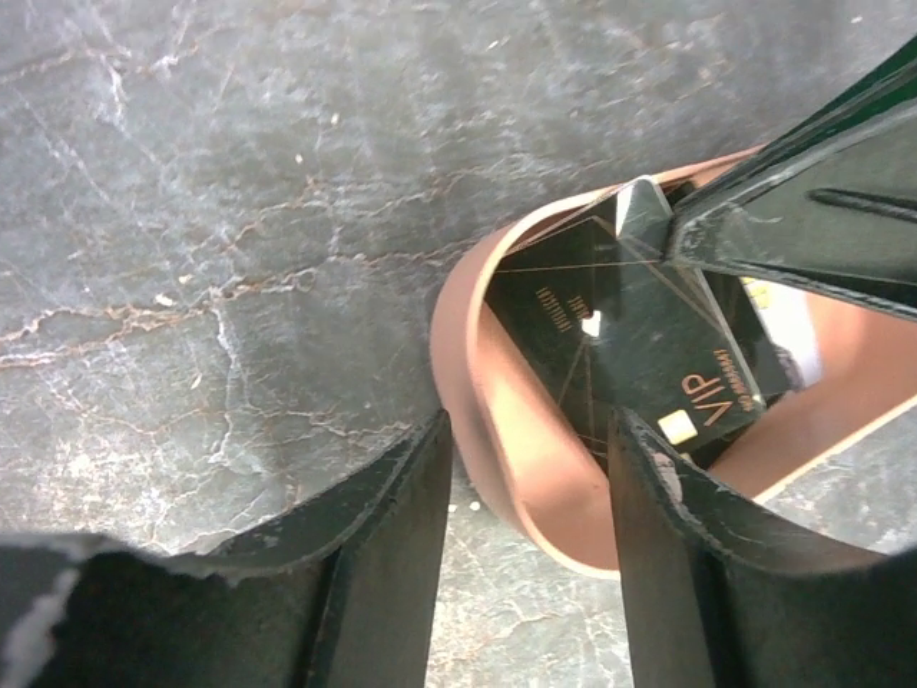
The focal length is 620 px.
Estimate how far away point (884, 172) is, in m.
0.143
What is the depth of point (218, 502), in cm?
15.9
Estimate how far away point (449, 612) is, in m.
0.186
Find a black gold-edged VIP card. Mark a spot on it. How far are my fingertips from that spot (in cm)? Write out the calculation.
Where the fingertips would meet: at (527, 423), depth ≈ 14.9 cm
Black gold-edged VIP card: at (612, 318), depth ≈ 17.1 cm
Ahead = object depth - fingertip depth = 17.1 - 14.9 = 2.2 cm
Right of the fingertips ≈ 2.3 cm
Down from the fingertips ≈ -2.6 cm
Total distance = √(ahead² + right² + down²) = √(2.2² + 2.3² + (-2.6)²) = 4.1 cm
